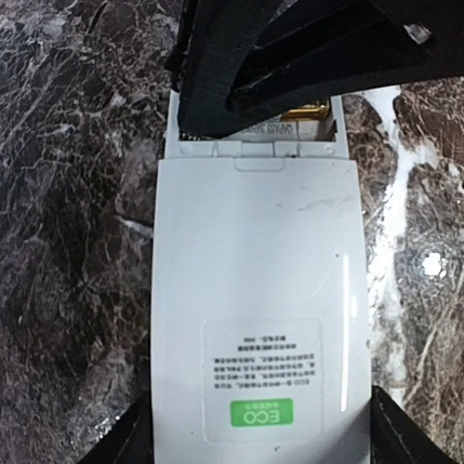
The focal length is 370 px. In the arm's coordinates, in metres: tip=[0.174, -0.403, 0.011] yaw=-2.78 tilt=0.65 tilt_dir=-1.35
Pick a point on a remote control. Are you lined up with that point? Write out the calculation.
Remote control: pixel (257, 309)
Where the gripper would land if lowered straight down: (262, 409)
Error right in the picture ~ -0.002 m
Error up in the picture ~ 0.029 m
Picture right, in the arm's axes = (cos(yaw), sin(yaw)) = (cos(-2.78), sin(-2.78)) = (-0.935, -0.354)
Picture up, in the arm's axes = (-sin(yaw), cos(yaw)) = (0.354, -0.935)
Move = error right * picture right + error up * picture up = -0.002 * (-0.935, -0.354) + 0.029 * (0.354, -0.935) = (0.012, -0.026) m
Target = tip + move = (0.174, -0.403) + (0.012, -0.026) = (0.186, -0.429) m
Distance to move = sqrt(0.012**2 + (-0.026)**2) = 0.029 m
Lined up (within 0.02 m)? 0.029 >= 0.02, so no
